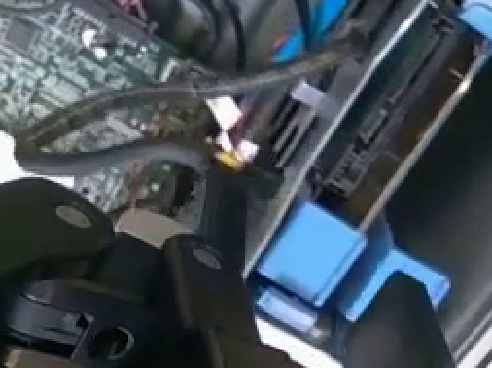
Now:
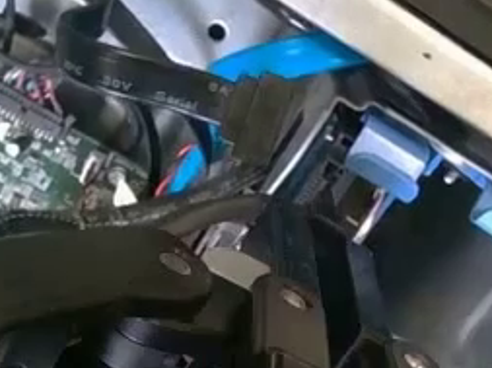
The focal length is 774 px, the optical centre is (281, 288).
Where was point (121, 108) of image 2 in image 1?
[200, 14]
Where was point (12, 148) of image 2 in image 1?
[100, 53]
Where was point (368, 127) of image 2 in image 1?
out of view
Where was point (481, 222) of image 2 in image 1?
out of view
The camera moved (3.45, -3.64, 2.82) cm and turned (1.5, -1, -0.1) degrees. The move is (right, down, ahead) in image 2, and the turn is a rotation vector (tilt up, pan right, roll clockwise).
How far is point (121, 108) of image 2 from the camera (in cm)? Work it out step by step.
Same point in image 1: (200, 14)
Lens distortion: small
Corrected for the turn = (200, 14) rotated by (-1.5, 1, 0.1) degrees = (215, 37)
Parallax in x = 215 - 121 = 94 px
Pixels from centre = 215 - 281 = -66 px
Depth = (focal length · move right - pixels from centre · move ahead) / parallax = (774 · 3.45 - (-66) · 2.82) / 94 = (2670.3 - (-186.12)) / 94 = 2856.42 / 94 = 30.4 cm
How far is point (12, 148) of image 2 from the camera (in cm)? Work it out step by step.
Same point in image 1: (100, 53)
Lens distortion: small
Corrected for the turn = (100, 53) rotated by (-1.5, 1, 0.1) degrees = (116, 76)
Parallax in x = 116 - 12 = 104 px
Pixels from centre = 116 - 281 = -165 px
Depth = (focal length · move right - pixels from centre · move ahead) / parallax = (774 · 3.45 - (-165) · 2.82) / 104 = (2670.3 - (-465.3)) / 104 = 3135.6 / 104 = 30.1 cm
